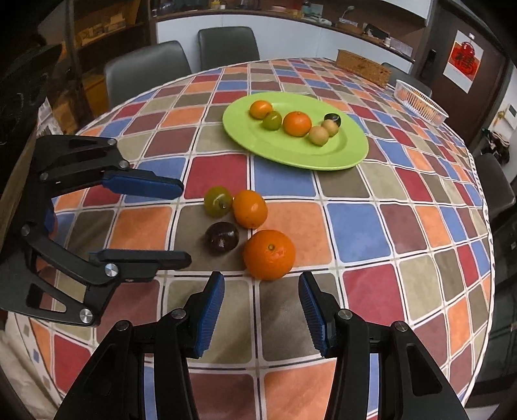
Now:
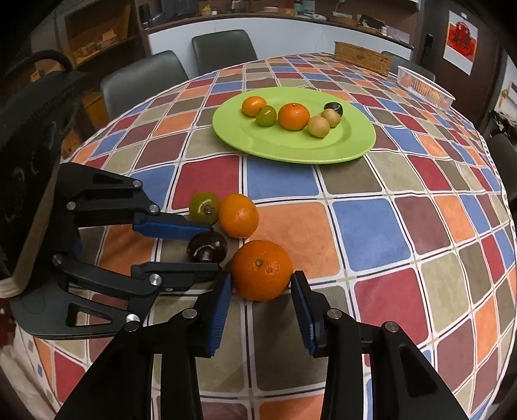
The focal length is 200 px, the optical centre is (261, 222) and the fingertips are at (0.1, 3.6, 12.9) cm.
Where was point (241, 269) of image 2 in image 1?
[252, 254]
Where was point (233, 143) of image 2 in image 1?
[242, 143]
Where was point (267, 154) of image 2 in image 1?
[272, 156]
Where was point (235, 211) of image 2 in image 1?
[248, 205]
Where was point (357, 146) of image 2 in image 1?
[351, 156]
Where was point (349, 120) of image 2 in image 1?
[345, 132]
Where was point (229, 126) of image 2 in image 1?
[239, 126]
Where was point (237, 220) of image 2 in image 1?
[250, 213]
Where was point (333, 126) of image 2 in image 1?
[331, 136]
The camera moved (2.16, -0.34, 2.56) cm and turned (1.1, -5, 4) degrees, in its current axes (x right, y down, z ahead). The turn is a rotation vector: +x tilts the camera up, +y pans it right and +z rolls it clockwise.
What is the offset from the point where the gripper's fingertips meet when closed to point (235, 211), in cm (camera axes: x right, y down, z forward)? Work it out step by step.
Match in image 1: (248, 205)
Lens distortion: small
Without the rotation = (248, 205) rotated by (-1.1, 5, -4) degrees = (264, 209)
Parallax in x = 264 - 235 = 29 px
Pixels from centre = 264 - 261 = 3 px
Depth = (focal length × move right - pixels from centre × move ahead) / parallax = (200 × 2.16 - 3 × 2.56) / 29 = (432 - 7.68) / 29 = 424.32 / 29 = 14.6 cm
Right of the camera = (x - centre x) × depth / focal length = (235 - 261) × 14.6 / 200 = -1.9 cm
Down from the camera = (y - centre y) × depth / focal length = (211 - 222) × 14.6 / 200 = -0.8 cm
From the fingertips = (right, down, depth) - fingertips = (-1.9, -0.8, 14.6) - (0.1, 3.6, 12.9) = (-2.0, -4.4, 1.7) cm
Between the fingers? no
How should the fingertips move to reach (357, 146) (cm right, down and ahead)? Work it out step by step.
Match in image 1: (351, 156)
Lens distortion: too large to triangulate
Depth by eye ≈ 19.6 cm
Right of the camera ≈ 10.8 cm
Down from the camera ≈ -8.6 cm
From the fingertips = (right, down, depth) - fingertips = (10.8, -8.6, 19.6) - (0.1, 3.6, 12.9) = (10.7, -12.2, 6.7) cm
Between the fingers? no
